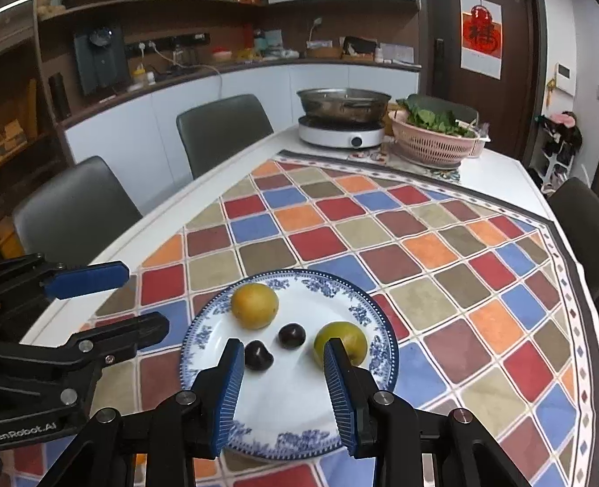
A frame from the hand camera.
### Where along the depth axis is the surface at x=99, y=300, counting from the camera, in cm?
Roughly 32.2 centimeters from the viewpoint.

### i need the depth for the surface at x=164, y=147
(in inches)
39.8 inches.

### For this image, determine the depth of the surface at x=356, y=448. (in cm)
Around 6.0 centimeters.

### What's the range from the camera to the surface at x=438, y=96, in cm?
That's 175.2 centimeters.

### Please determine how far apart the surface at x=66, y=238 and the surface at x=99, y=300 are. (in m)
Estimated: 0.478 meters.

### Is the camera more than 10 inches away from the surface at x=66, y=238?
yep

